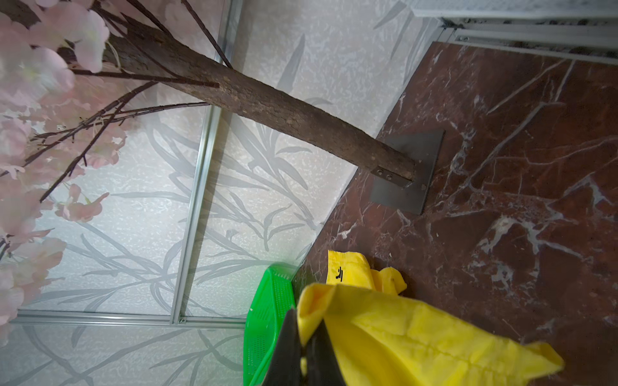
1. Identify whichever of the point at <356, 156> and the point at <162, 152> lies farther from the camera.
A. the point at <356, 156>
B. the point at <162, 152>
B
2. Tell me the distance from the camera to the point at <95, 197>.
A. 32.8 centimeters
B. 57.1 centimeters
B
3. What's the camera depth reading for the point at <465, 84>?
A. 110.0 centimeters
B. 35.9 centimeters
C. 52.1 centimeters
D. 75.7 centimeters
B
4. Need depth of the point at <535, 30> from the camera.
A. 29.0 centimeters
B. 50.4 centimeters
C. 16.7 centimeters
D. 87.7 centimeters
A
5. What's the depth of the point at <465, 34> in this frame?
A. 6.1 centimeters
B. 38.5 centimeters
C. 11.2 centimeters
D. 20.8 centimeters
B
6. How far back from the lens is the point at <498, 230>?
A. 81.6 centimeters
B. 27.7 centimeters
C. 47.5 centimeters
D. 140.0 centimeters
B
